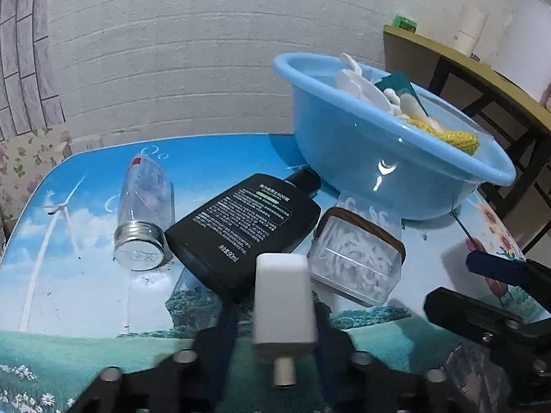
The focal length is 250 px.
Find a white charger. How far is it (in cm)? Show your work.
Location: (282, 317)
Opposite edges: (252, 320), (315, 320)
Size in the image = 315 − 252 = 63 px
Physical size ≈ 2.7 cm
Depth = focal length × physical size / size in the image = 250 × 2.7 / 63 = 10.7 cm
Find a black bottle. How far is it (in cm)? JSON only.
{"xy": [264, 214], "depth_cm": 15.5}
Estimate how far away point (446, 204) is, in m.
0.174
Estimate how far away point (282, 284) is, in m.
0.114
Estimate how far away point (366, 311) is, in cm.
14.8
